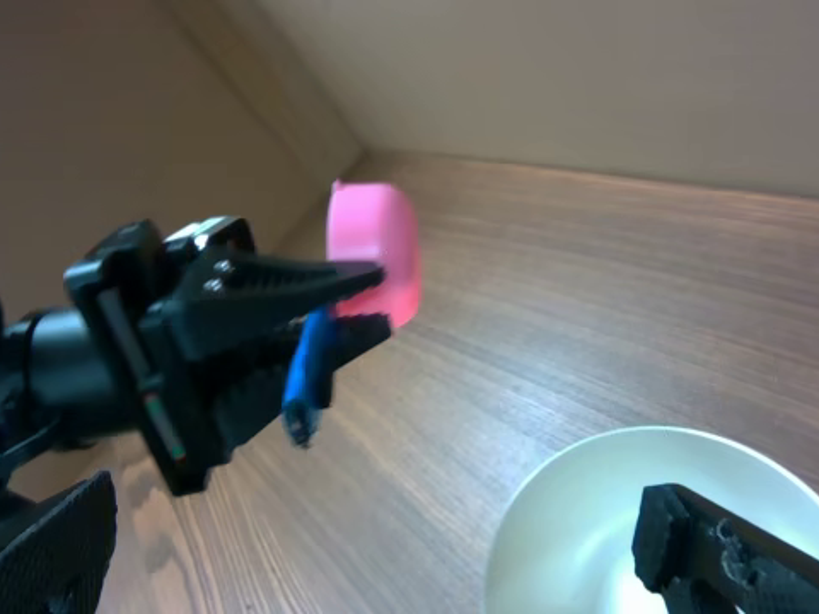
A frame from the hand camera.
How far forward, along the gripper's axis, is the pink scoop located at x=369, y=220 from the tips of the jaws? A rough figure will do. ~0.16 meters
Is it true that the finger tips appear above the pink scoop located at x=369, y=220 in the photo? no
